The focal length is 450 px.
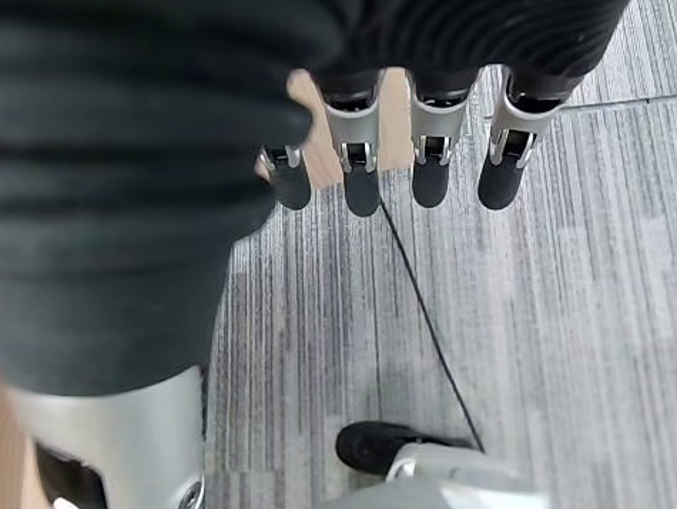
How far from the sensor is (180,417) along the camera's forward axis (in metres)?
0.070

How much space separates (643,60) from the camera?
1.944ft

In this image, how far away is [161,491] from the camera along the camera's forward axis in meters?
0.071

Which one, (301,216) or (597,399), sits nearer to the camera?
(597,399)

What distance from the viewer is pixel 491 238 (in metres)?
0.563

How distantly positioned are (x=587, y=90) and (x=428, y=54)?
0.614 m

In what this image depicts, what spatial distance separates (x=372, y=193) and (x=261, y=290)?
0.420 m

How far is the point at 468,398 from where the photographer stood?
514 millimetres

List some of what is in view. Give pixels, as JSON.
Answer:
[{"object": "floor", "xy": [595, 283]}]

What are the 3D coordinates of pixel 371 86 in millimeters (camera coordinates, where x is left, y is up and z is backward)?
(-9, 46, -131)

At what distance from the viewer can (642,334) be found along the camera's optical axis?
1.665 feet

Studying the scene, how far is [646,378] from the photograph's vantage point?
19.46 inches

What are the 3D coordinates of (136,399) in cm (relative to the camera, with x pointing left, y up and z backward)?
(2.8, -2.0, -6.1)

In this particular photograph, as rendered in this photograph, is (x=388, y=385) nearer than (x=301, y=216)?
Yes

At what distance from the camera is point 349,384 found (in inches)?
21.15

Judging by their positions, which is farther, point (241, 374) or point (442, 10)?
point (241, 374)

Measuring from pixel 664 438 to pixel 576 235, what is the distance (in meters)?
0.248

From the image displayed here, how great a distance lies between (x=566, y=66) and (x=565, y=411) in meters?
0.506
